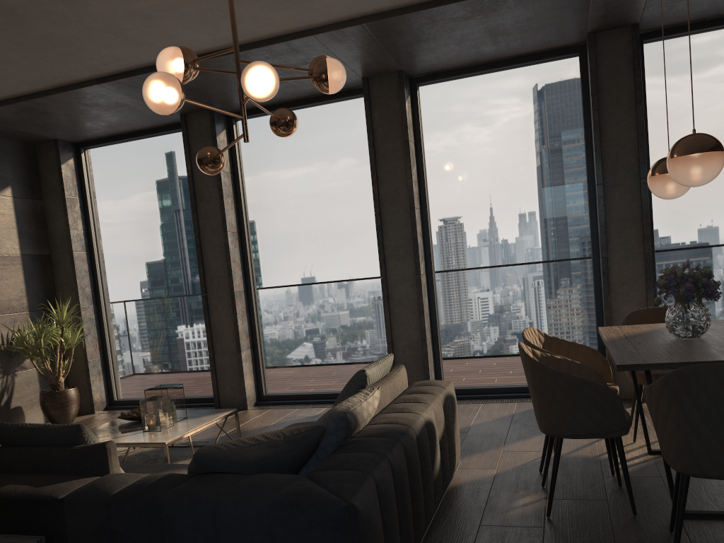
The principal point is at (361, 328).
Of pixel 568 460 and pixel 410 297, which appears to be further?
pixel 410 297

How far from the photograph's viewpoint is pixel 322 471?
7.25 ft

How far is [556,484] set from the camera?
3464mm

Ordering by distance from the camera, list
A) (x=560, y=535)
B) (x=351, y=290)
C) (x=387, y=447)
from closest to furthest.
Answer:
(x=387, y=447) → (x=560, y=535) → (x=351, y=290)

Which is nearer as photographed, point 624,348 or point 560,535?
point 560,535

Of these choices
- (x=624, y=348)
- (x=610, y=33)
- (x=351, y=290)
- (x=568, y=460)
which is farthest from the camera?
(x=351, y=290)

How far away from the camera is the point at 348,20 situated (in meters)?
4.42

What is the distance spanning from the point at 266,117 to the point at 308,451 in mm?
4676

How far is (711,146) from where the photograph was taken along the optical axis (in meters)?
2.74

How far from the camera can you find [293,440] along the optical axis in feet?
7.86

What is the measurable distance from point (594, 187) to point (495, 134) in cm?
99

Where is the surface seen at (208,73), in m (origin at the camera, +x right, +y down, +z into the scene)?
(-1.26, -2.09, 5.10)

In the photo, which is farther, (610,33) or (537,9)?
(610,33)

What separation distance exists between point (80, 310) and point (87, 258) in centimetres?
60

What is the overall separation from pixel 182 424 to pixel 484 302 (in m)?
2.93

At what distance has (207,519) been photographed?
206 cm

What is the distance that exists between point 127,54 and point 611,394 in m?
4.15

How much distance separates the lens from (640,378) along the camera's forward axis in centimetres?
400

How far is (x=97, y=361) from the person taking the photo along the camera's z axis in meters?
7.04

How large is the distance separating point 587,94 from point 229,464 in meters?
4.60

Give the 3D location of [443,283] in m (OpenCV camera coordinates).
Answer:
(0.77, -0.42, 5.90)

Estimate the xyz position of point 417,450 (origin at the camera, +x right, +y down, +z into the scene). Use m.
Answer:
(0.24, 0.53, 2.70)

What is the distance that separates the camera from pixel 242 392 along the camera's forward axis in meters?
6.36
